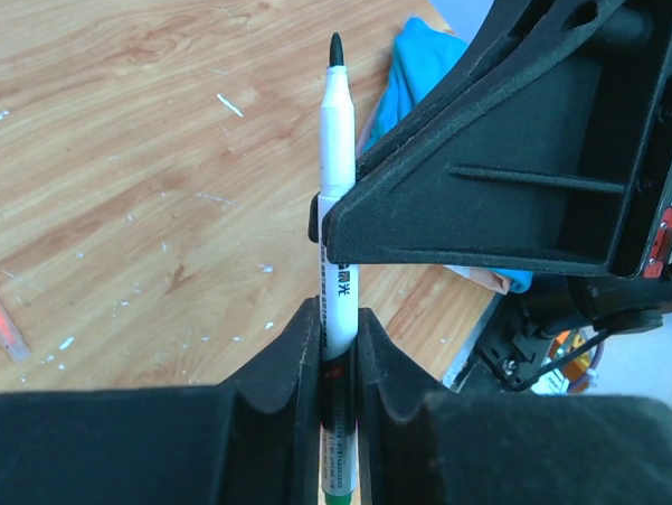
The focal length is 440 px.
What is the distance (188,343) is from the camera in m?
0.284

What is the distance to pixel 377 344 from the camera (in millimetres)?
104

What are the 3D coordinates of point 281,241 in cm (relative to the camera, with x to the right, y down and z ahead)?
(-4.3, -0.9, 34.5)

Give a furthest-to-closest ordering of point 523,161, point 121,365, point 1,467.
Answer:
point 121,365
point 523,161
point 1,467

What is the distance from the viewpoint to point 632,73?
10.8 centimetres

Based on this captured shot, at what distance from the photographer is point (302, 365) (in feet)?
0.302

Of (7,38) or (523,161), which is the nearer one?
(523,161)

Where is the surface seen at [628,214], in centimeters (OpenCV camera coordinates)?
(7.9, -1.0, 11.5)

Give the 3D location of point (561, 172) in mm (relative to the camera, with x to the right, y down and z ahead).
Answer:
(63, -22, 120)

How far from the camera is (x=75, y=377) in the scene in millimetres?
248

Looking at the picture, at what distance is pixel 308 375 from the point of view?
9.7 cm

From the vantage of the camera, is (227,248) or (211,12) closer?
(227,248)

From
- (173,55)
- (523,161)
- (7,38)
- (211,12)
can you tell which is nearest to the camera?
(523,161)

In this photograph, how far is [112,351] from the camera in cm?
26.2

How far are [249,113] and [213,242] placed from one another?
12.6cm

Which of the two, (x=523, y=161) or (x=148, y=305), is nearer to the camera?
(x=523, y=161)

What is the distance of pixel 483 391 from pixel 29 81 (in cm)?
42.5

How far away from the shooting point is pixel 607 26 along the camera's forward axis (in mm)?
102

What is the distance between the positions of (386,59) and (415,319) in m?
0.299

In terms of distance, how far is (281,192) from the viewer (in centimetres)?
36.2

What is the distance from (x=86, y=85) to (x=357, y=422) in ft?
1.026

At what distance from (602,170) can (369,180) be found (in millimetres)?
66

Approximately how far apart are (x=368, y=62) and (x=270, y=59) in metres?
0.123
